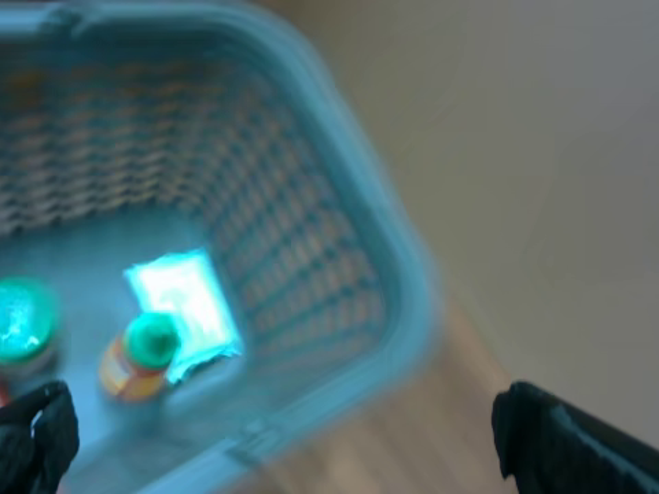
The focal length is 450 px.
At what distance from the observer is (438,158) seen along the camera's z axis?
24.85 inches

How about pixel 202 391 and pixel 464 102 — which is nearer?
pixel 202 391

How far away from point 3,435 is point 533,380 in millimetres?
734

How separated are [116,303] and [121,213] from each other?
4.09 inches

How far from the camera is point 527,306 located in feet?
2.094

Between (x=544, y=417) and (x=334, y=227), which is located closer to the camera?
(x=544, y=417)

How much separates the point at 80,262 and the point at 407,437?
445 mm

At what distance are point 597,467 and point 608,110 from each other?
0.498 meters

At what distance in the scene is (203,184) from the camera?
468 mm

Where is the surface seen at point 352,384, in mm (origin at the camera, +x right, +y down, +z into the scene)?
(12, 78, 254)

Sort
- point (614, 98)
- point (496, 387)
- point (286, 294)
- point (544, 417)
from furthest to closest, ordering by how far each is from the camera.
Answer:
point (496, 387)
point (614, 98)
point (286, 294)
point (544, 417)

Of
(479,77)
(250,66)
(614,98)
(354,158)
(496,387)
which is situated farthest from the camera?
(496,387)

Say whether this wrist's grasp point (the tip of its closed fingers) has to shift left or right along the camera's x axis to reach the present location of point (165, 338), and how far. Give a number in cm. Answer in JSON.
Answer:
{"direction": "left", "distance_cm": 10.6}

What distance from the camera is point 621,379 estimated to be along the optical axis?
594 millimetres

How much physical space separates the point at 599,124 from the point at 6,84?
1.756 feet

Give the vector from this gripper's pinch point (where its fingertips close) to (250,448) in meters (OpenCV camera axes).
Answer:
(-0.029, 0.063, 0.116)

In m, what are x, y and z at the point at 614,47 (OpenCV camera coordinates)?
(0.271, -0.191, 0.447)

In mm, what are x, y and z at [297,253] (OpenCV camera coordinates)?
(-29, 6, 393)

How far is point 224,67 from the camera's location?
37.2 cm

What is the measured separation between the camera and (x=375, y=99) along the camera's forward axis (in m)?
0.659

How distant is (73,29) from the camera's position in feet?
0.882

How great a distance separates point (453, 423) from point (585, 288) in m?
0.244

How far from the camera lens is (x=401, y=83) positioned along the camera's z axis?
617 millimetres

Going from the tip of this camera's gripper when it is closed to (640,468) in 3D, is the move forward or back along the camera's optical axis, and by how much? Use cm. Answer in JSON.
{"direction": "back", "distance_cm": 3.0}

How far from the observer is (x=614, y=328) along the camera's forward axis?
1.869 ft

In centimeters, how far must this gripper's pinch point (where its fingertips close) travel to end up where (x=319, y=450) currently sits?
46.8

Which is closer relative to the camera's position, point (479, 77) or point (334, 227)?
point (334, 227)
